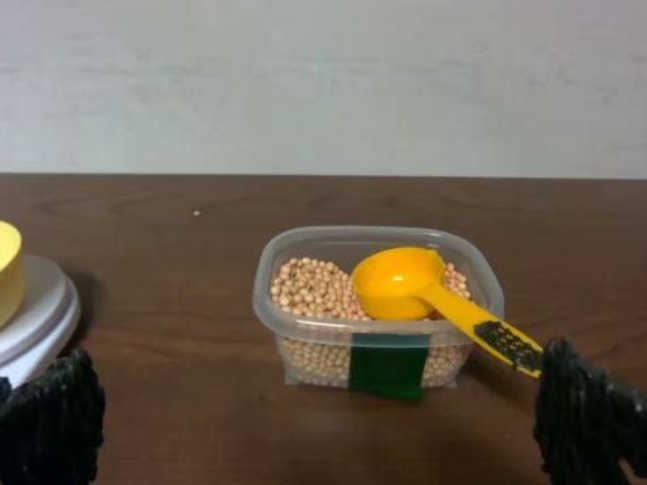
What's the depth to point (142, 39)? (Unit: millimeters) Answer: ~523 mm
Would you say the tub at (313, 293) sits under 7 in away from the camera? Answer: No
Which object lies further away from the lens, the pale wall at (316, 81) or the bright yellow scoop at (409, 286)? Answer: The pale wall
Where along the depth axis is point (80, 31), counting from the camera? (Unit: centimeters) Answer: ~51.6 cm
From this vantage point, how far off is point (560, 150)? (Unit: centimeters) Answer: ~61.3 cm
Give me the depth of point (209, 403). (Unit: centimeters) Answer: ~29.0 cm
